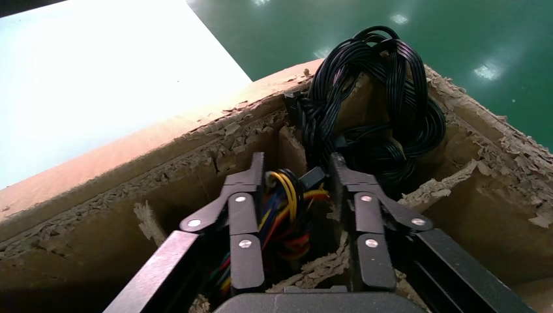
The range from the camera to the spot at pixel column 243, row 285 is 7.7 cm.
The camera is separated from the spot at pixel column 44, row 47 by 57.8 cm.
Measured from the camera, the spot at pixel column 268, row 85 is 19.4 cm away.
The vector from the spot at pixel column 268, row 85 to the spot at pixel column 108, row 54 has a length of 53.3 cm.
